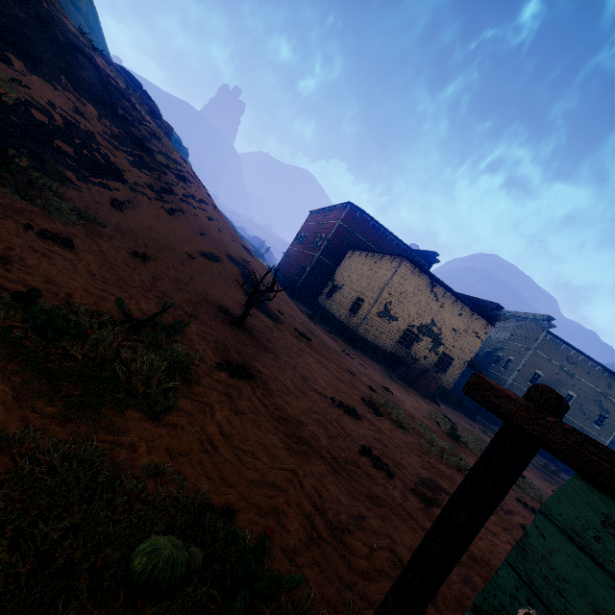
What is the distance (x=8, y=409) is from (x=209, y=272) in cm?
1014

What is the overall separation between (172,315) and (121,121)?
16039 millimetres

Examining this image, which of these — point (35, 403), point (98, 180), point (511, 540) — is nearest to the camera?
point (35, 403)

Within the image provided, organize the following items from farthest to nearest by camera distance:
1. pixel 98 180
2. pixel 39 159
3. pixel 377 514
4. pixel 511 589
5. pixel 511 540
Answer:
pixel 98 180, pixel 39 159, pixel 511 540, pixel 377 514, pixel 511 589

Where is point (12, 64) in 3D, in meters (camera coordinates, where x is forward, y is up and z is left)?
(11.81, 9.32, 11.35)

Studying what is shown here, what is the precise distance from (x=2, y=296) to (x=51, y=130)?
36.6ft

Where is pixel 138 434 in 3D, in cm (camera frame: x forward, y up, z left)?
(296, -122, 162)

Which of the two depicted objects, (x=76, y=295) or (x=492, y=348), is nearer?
(x=76, y=295)

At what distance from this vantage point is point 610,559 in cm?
101

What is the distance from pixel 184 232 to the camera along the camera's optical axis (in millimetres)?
14094

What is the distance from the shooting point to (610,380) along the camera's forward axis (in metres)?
31.9

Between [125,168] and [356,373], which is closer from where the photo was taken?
[356,373]

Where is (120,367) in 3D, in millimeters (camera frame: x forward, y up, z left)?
(3723, -727, 2263)

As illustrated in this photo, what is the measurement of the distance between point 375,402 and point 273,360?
404 centimetres

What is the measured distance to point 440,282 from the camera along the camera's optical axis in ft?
75.5

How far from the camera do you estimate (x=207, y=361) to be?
17.6 feet

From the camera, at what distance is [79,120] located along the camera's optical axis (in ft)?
42.2

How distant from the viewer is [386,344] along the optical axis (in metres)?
22.4

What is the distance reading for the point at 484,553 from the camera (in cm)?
489

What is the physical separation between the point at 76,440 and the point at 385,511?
3.89 meters

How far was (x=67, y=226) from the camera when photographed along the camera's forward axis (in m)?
7.81

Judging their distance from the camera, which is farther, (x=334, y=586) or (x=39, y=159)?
(x=39, y=159)

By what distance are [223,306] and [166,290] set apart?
7.37 ft
